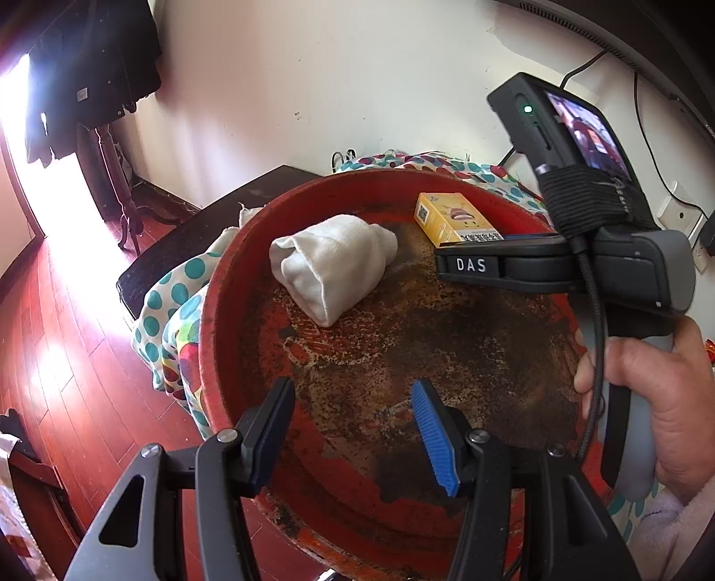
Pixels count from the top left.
In terms of depth, which comes first from the camera: the surface at x=553, y=223 or the surface at x=353, y=367?
1: the surface at x=353, y=367 2: the surface at x=553, y=223
=> 2
Could you estimate how far the surface at x=210, y=151 is from the camera?
1: 133.4 centimeters 2: 240.3 centimeters 3: 74.1 centimeters 4: 433.0 centimeters
=> 3
Less than 15 centimeters from the camera: is that where the surface at x=426, y=192 is?
1: No 2: Yes
=> 1
Need the farther of the surface at x=166, y=253 and the surface at x=331, y=511 from the camera.
1: the surface at x=331, y=511 2: the surface at x=166, y=253
=> 2
Does the surface at x=419, y=441 fall at a range of less than 9 centimeters from the camera?
1: Yes 2: No
=> 2
If you measured straight from the surface at x=426, y=192 to the surface at x=166, y=253 with a ruler, what would you get?
1: 10.4 centimeters 2: 21.2 centimeters 3: 5.1 centimeters 4: 43.3 centimeters
=> 4
